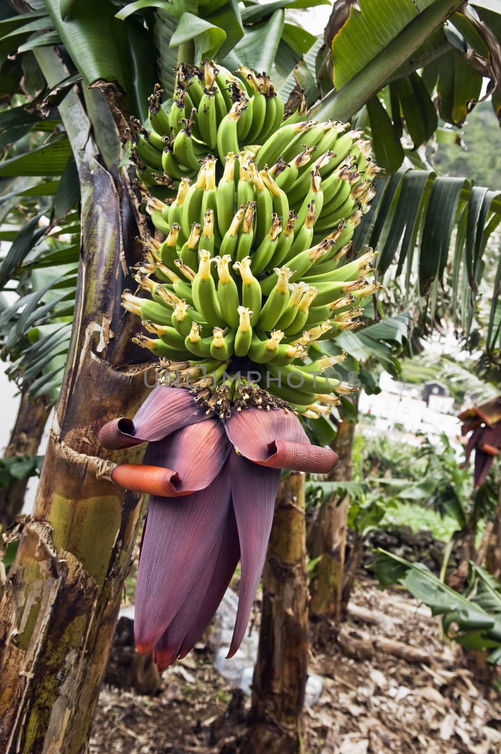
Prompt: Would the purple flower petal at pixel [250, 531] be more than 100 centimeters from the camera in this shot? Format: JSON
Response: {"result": false}

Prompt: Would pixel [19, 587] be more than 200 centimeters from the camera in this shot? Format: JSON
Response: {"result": false}

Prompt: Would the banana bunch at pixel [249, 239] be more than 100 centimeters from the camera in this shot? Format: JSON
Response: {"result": false}

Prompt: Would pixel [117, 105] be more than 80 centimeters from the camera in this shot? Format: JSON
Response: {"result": true}

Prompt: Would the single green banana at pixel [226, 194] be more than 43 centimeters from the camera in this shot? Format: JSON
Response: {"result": true}

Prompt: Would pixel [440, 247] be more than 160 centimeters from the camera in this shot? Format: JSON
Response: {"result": false}

